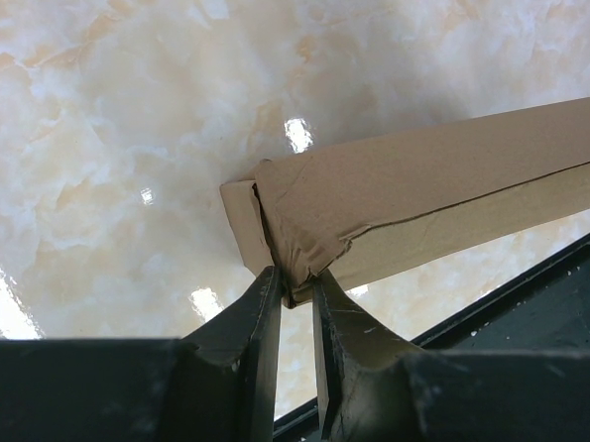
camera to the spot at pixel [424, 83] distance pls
0.260 m
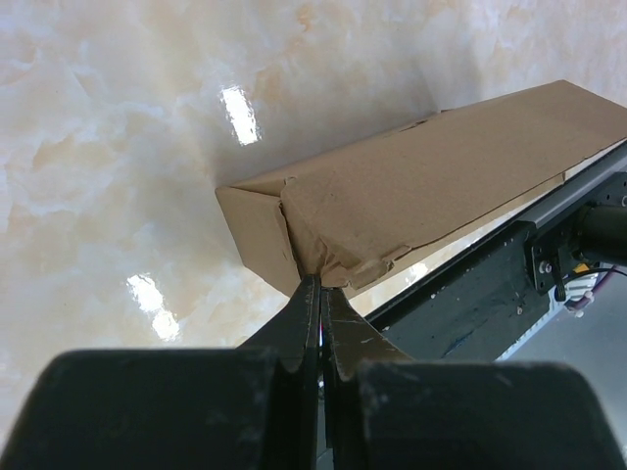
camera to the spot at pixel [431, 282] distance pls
0.331 m
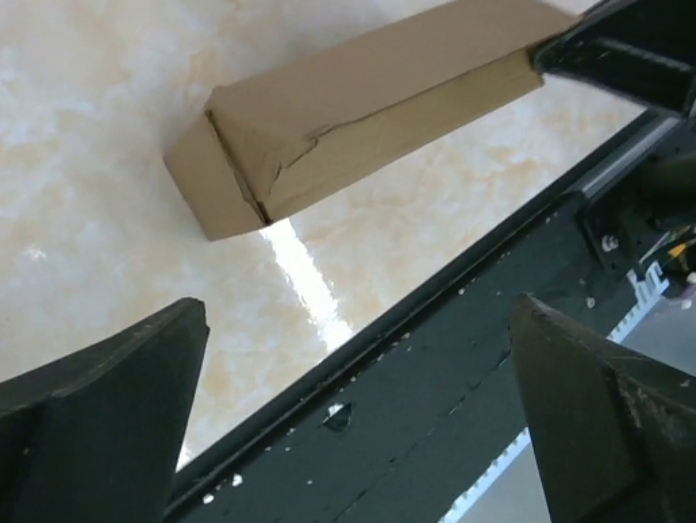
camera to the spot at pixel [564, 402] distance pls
0.110 m
